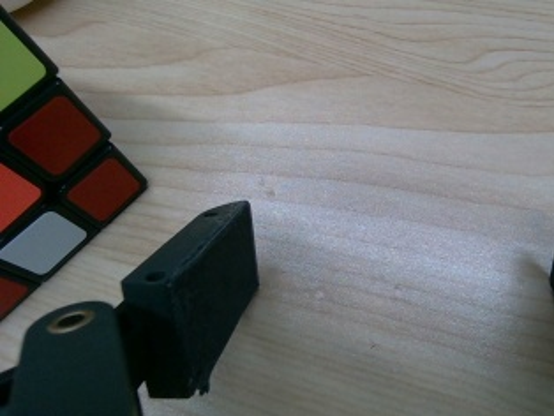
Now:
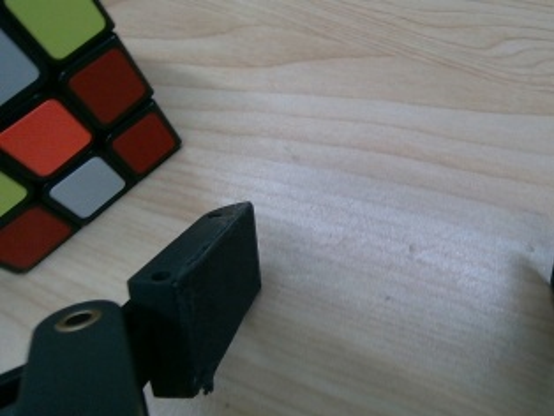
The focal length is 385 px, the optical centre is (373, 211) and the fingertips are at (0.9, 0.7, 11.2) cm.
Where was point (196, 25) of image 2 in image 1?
[160, 51]
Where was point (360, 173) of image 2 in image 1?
[341, 206]
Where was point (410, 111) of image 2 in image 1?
[390, 135]
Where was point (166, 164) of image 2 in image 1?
[132, 208]
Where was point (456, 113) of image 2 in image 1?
[438, 135]
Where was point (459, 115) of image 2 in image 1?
[442, 137]
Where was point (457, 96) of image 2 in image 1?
[439, 116]
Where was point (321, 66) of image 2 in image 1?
[295, 89]
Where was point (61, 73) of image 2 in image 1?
[0, 128]
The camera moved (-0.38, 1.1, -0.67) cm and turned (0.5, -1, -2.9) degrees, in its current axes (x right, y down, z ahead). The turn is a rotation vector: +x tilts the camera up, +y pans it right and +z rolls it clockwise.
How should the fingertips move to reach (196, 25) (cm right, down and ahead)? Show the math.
Match in image 1: (160, 51)
Lens distortion: small
Without the rotation = (160, 51) rotated by (-0.5, 1, 2.9) degrees = (178, 46)
Disparity in y = 46 - 25 = 21 px
Pixels from centre = 46 - 211 = -165 px
Depth = (focal length * move down - pixels from centre * move ahead) / disparity = (385 * 1.1 - (-165) * (-0.67)) / 21 = (423.5 - 110.55) / 21 = 312.95 / 21 = 14.9 cm
Right of the camera = (x - centre x) * depth / focal length = (196 - 373) * 14.9 / 385 = -6.9 cm
Down from the camera = (y - centre y) * depth / focal length = (25 - 211) * 14.9 / 385 = -7.2 cm
Offset = (right, down, depth) - fingertips = (-6.9, -7.2, 14.9) - (0.9, 0.7, 11.2) = (-7.8, -7.9, 3.7) cm
Would the fingertips close on that exact spot? no
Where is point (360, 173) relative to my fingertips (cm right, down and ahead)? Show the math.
Match in image 1: (341, 206)
Lens distortion: small
Without the rotation = (341, 206) rotated by (-0.5, 1, 2.9) degrees = (348, 208)
Disparity in y = 208 - 173 = 35 px
Pixels from centre = 208 - 211 = -3 px
Depth = (focal length * move down - pixels from centre * move ahead) / disparity = (385 * 1.1 - (-3) * (-0.67)) / 35 = (423.5 - 2.01) / 35 = 421.49 / 35 = 12.0 cm
Right of the camera = (x - centre x) * depth / focal length = (360 - 373) * 12.0 / 385 = -0.4 cm
Down from the camera = (y - centre y) * depth / focal length = (173 - 211) * 12.0 / 385 = -1.2 cm
Offset = (right, down, depth) - fingertips = (-0.4, -1.2, 12.0) - (0.9, 0.7, 11.2) = (-1.3, -1.9, 0.8) cm
Would the fingertips close on that exact spot? maybe
